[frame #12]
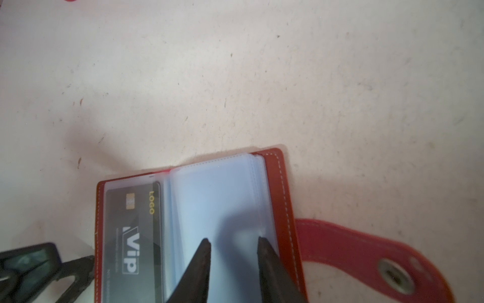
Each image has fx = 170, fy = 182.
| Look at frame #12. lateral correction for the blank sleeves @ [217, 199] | Left by 12mm |
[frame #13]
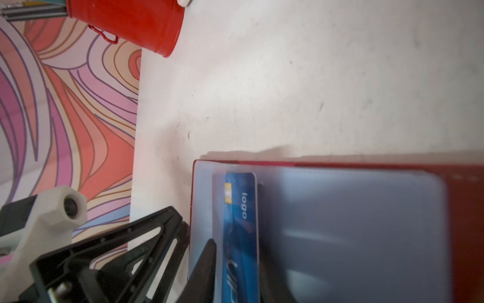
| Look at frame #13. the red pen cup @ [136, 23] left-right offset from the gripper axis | Left by 125mm |
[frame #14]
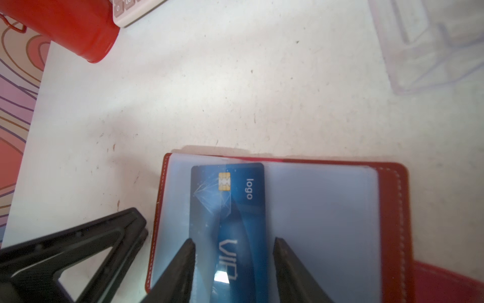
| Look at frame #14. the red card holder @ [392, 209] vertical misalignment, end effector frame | Up by 29mm |
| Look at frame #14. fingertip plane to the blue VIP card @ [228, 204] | 20mm |
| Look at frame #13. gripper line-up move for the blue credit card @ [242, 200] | Right by 4mm and up by 29mm |
